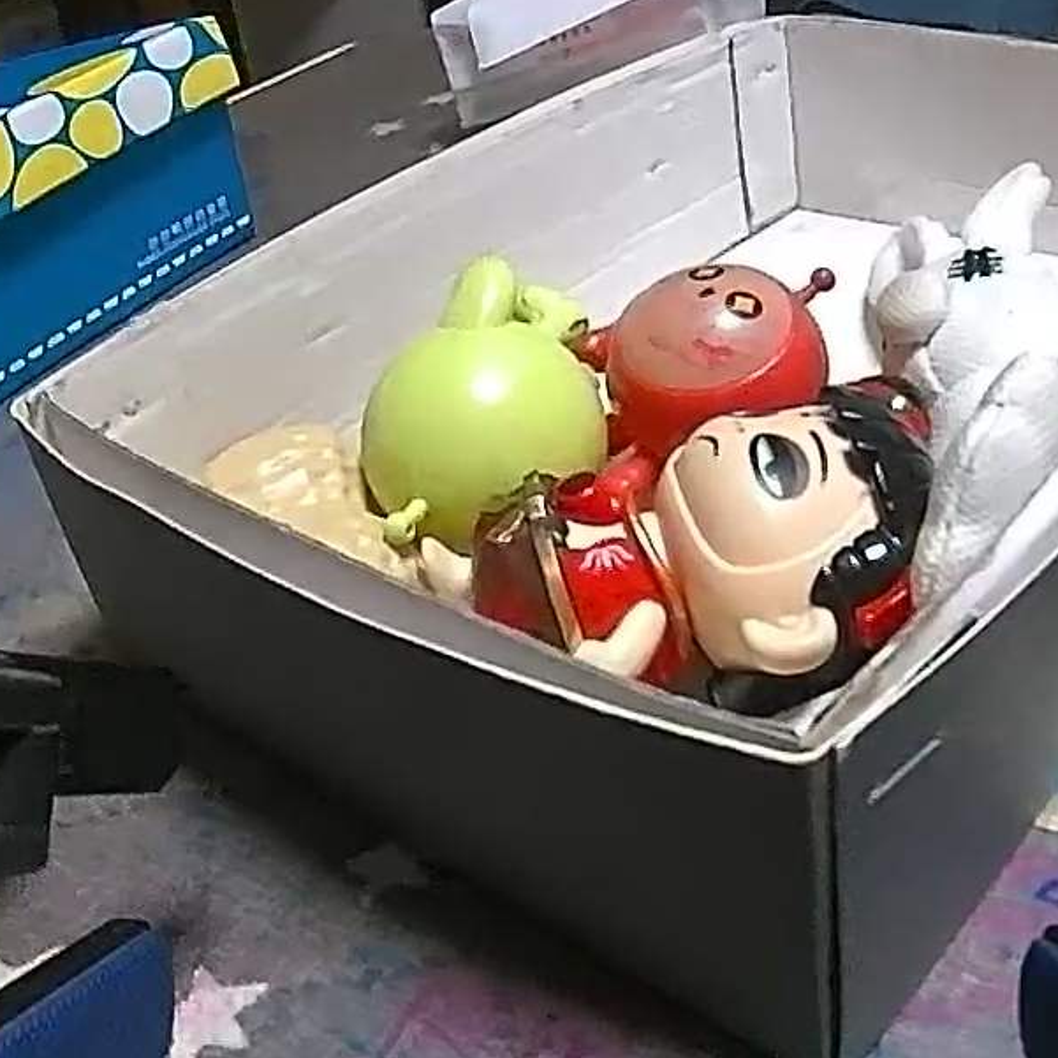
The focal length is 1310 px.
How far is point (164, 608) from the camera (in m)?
0.236
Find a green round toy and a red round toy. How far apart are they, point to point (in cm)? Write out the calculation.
Green round toy: at (492, 404), depth ≈ 24.8 cm
Red round toy: at (717, 338), depth ≈ 27.0 cm
Difference across the image ≈ 4.9 cm
Depth difference = 27.0 − 24.8 = 2.2 cm
Straight-line distance = √(difference across the image² + depth difference²) = √(4.9² + 2.2²) = 5.4 cm
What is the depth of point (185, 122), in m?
0.467
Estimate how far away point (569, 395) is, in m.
0.253
